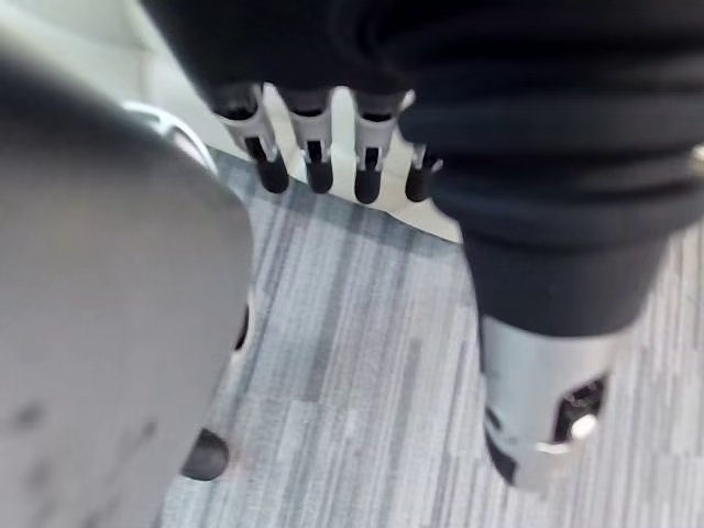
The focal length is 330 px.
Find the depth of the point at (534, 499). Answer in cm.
73.6 centimetres.
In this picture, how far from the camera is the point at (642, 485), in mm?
858 millimetres.
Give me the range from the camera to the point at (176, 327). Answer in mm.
122 millimetres.
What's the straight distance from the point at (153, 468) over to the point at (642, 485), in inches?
47.2 inches.
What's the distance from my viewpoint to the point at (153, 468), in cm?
12.5 centimetres.
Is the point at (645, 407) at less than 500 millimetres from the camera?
No.
